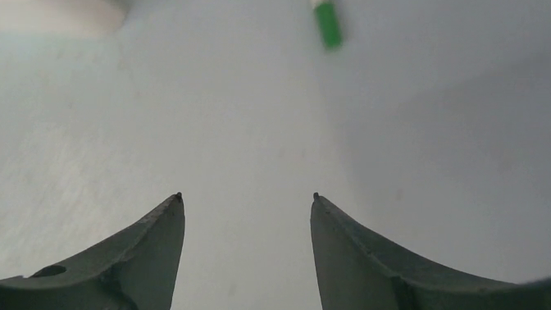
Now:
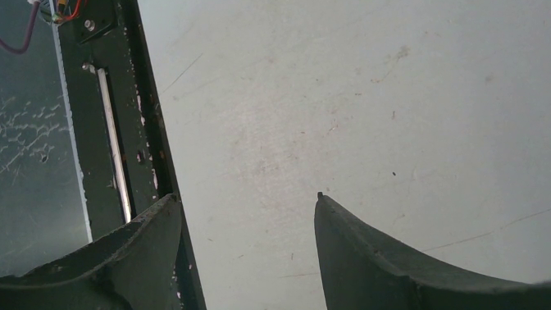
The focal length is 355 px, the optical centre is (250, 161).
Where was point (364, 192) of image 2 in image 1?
out of view
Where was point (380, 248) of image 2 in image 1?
on the gripper
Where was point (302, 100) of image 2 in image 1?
hidden
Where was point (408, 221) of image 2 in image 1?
out of view
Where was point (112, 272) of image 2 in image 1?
on the gripper
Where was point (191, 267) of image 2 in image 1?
out of view
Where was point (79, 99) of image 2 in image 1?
out of view
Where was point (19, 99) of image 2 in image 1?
out of view
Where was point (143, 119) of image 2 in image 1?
out of view
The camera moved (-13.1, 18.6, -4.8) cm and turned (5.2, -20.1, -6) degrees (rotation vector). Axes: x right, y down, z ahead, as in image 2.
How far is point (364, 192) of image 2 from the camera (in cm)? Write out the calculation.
Same point in image 1: out of view, so can't triangulate
Depth ≈ 32.5 cm
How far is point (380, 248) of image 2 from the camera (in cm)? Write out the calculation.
Same point in image 1: it moves with the camera, so can't triangulate
Depth ≈ 8.8 cm
